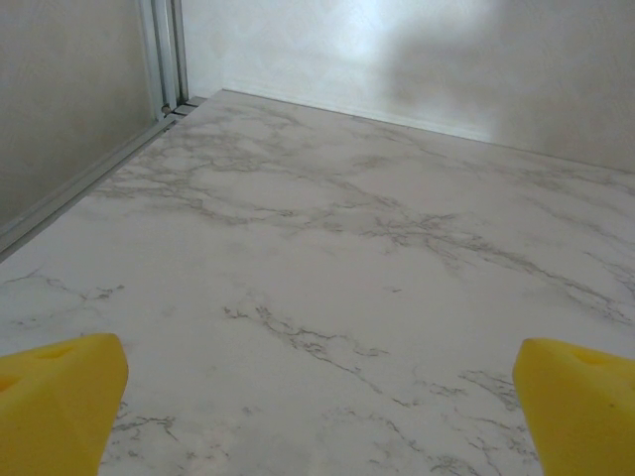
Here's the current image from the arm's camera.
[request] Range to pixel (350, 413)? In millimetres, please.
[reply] Roughly 190 mm.
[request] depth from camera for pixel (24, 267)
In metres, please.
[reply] The depth is 0.235 m.
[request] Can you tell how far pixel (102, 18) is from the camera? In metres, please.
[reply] Depth: 0.370 m.
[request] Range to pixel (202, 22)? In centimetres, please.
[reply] Close to 45.2 cm.
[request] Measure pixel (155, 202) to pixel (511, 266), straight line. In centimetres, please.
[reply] approx 27.6 cm
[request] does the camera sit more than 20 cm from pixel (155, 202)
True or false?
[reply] true
